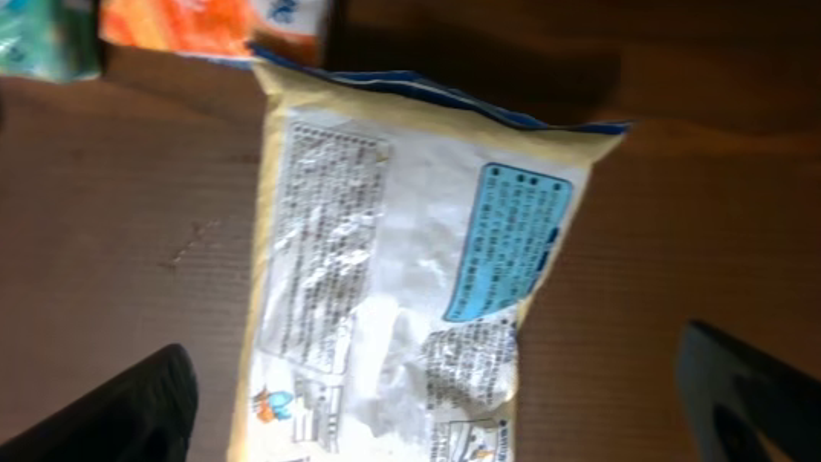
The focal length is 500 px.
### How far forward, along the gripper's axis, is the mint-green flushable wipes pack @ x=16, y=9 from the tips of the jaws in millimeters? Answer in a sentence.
Only counting the approach direction, the mint-green flushable wipes pack @ x=16, y=9 is forward of the fingertip plane by 100 millimetres.

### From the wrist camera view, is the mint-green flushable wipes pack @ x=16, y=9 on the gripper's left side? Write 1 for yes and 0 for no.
1

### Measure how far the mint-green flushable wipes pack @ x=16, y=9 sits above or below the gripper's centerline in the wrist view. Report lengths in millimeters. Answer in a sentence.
In the wrist camera image, the vertical offset of the mint-green flushable wipes pack @ x=16, y=9 from the gripper's pointing line is 60 millimetres up.

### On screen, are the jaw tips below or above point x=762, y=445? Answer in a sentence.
The jaw tips appear above point x=762, y=445 in the photo.

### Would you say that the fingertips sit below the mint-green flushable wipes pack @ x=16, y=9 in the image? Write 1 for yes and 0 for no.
1.

